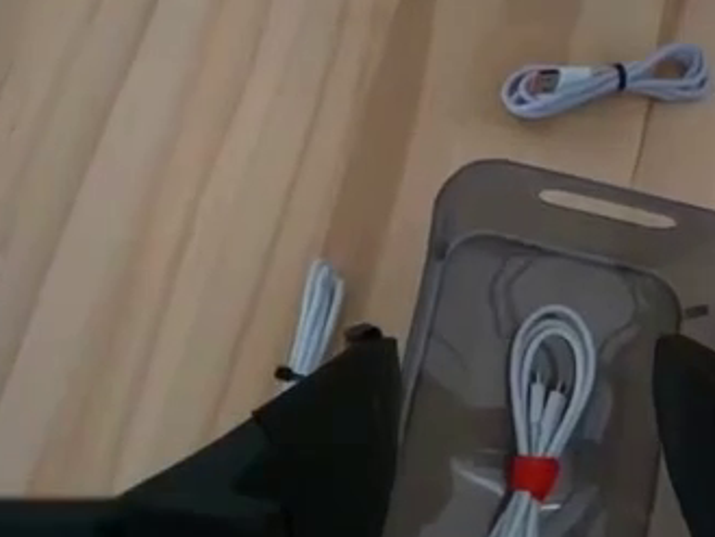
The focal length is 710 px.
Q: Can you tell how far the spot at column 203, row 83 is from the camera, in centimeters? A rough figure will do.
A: About 37 cm.
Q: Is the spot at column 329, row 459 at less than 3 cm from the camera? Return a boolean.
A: false
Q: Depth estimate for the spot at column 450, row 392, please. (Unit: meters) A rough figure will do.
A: Looks like 0.33 m.
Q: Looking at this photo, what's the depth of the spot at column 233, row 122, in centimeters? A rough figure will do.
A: Somewhere near 36 cm.
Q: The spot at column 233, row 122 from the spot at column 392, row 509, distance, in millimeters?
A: I get 202 mm.
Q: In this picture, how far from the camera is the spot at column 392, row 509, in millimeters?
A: The depth is 323 mm.
